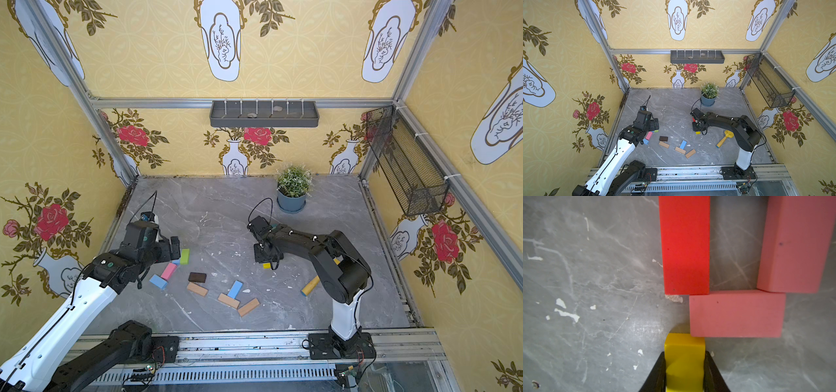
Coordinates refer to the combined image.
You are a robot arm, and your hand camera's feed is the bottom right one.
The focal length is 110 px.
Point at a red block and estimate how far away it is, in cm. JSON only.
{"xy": [685, 247], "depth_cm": 6.6}
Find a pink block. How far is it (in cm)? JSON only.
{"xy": [736, 314], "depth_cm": 7.2}
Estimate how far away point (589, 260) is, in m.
0.087
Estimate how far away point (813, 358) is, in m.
0.089
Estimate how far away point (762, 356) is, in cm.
9.2
